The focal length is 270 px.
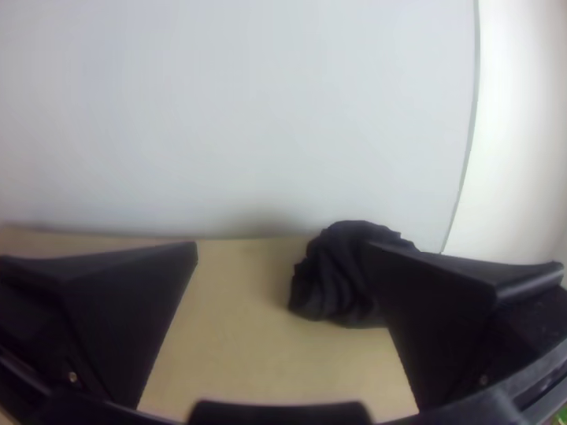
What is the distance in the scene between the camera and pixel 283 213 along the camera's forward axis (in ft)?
2.31

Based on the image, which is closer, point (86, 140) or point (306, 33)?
point (306, 33)

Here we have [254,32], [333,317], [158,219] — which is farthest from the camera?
[158,219]

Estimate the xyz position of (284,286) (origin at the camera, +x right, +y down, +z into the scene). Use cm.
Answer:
(0.2, 13.0, 45.9)

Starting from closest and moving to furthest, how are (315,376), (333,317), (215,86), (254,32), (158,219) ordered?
(315,376)
(333,317)
(254,32)
(215,86)
(158,219)

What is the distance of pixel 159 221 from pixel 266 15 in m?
0.59

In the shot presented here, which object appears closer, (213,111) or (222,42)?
(222,42)

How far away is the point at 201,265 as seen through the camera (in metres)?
0.51

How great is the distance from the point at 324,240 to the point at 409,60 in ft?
1.54

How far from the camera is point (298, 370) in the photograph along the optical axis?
31.7 centimetres

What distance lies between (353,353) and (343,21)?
62.6cm

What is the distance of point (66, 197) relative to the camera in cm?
64.3

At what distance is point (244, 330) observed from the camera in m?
0.38

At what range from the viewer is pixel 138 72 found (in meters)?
0.50

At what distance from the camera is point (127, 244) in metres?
0.55

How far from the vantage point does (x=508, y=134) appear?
0.61m

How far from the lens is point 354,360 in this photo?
32.3 cm

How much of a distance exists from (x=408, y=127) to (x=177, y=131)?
563mm

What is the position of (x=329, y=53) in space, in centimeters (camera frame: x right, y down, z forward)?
(10.2, -34.3, 50.7)

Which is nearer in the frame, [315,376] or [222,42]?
[315,376]

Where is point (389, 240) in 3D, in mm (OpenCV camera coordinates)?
(168, 48, 408)

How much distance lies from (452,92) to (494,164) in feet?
0.99

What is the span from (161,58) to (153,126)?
0.535 feet
